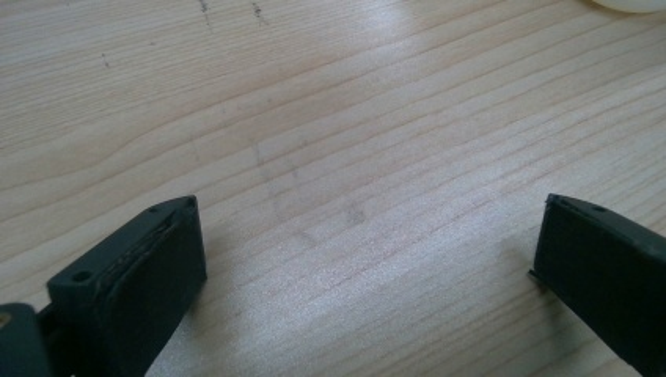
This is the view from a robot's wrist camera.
### Measure how far the surface at column 420, row 95 and the surface at column 647, row 164 are from each other.
[a] 20.4 centimetres [b] 7.6 centimetres [c] 12.5 centimetres [d] 33.4 centimetres
b

### Measure how far the surface at column 622, row 118 and the surface at column 44, row 142 are from each other.
[a] 20.2 centimetres [b] 11.4 centimetres
a

### Measure how far the surface at column 176, row 139 and the surface at column 580, row 51 are from each other.
[a] 6.4 centimetres [b] 15.8 centimetres [c] 10.1 centimetres
b

### By what amount is the surface at column 622, row 118 deeper than the surface at column 197, row 308?
[a] 2.5 centimetres [b] 4.6 centimetres [c] 15.3 centimetres [d] 8.4 centimetres
a

### Need the camera-distance difference: the surface at column 580, row 51 minus the surface at column 647, row 164.
[a] 1.3 centimetres [b] 7.8 centimetres [c] 2.4 centimetres [d] 4.3 centimetres
c

### Give me the range from the camera to the surface at column 420, row 95.
[a] 25.2 centimetres [b] 50.8 centimetres [c] 12.5 centimetres [d] 102.5 centimetres
c

